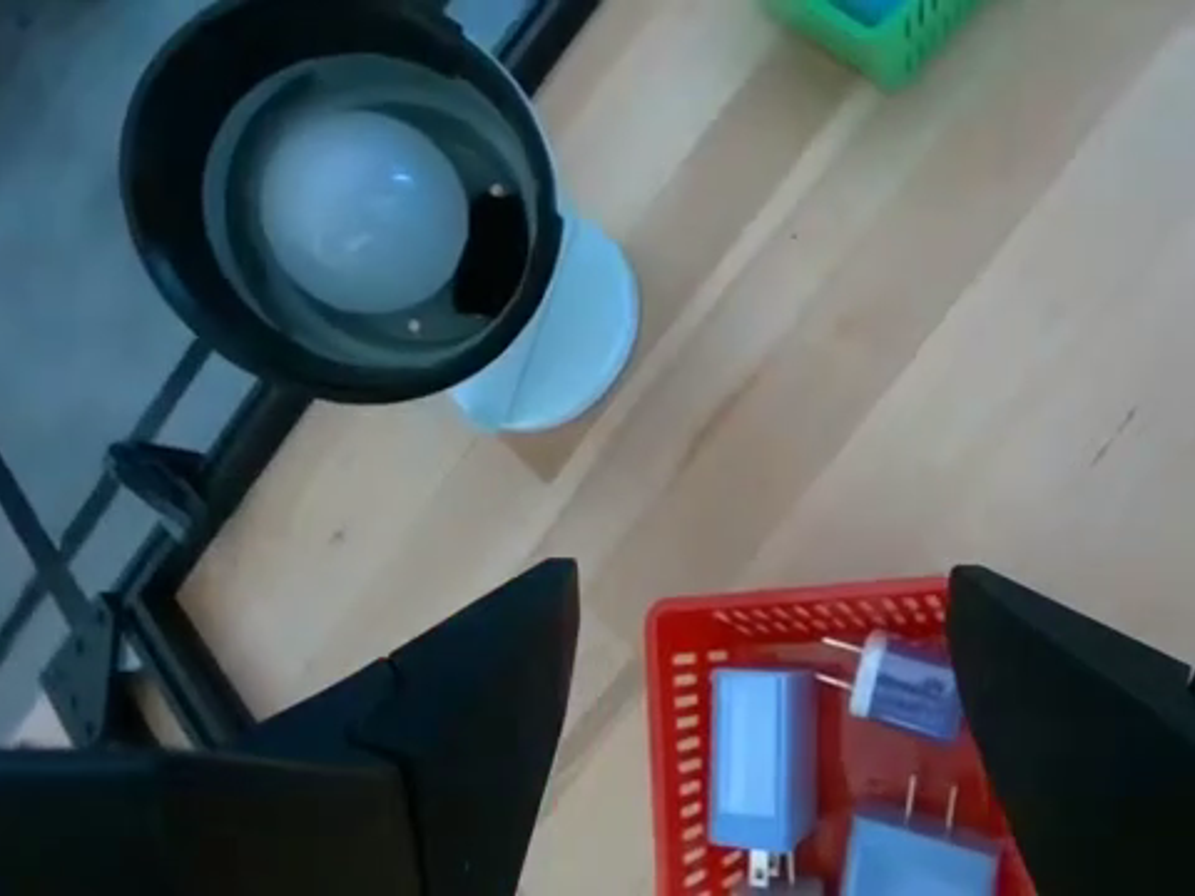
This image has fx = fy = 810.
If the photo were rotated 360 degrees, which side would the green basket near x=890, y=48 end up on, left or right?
Right.

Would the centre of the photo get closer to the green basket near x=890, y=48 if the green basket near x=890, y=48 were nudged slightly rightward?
No.

